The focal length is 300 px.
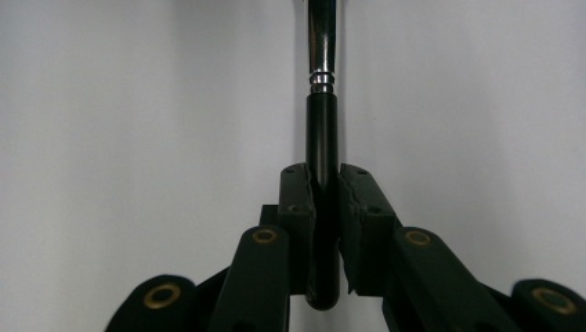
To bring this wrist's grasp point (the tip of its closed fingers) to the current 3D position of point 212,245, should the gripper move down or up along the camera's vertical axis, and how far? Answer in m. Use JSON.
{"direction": "down", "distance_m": 0.024}

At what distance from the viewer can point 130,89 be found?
12.9 cm

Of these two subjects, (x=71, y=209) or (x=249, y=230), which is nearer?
(x=249, y=230)

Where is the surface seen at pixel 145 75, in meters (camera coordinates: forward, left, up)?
(0.130, 0.064, 0.039)

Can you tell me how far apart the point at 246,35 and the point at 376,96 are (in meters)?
0.06

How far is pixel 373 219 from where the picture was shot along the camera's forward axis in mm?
70

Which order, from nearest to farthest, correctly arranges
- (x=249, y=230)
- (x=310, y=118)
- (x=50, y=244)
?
(x=249, y=230), (x=310, y=118), (x=50, y=244)

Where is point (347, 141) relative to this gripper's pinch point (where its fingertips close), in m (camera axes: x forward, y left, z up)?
(0.011, -0.014, 0.016)

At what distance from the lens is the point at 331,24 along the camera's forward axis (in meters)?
0.10

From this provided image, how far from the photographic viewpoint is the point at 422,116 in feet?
0.41

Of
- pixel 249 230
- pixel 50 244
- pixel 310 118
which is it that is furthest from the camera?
pixel 50 244

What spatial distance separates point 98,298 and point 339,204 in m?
0.10

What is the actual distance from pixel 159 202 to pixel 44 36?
0.09 metres

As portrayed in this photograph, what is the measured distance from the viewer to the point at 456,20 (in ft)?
0.44

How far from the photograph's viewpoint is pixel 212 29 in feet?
0.44

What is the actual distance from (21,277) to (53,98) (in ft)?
0.24

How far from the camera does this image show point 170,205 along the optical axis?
119mm

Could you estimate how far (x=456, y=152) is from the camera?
122mm

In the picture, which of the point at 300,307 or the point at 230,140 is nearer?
the point at 300,307

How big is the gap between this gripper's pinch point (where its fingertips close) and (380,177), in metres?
0.03

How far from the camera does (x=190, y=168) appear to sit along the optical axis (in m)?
0.12

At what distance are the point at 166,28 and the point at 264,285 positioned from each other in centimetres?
12.7

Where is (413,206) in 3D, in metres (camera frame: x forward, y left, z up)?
(0.118, -0.048, -0.016)

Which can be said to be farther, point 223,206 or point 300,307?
point 223,206

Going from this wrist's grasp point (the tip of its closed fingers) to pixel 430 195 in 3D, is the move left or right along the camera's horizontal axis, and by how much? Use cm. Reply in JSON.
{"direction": "right", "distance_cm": 4.6}

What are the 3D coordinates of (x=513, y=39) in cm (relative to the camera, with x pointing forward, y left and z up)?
(13.2, -9.8, 5.6)
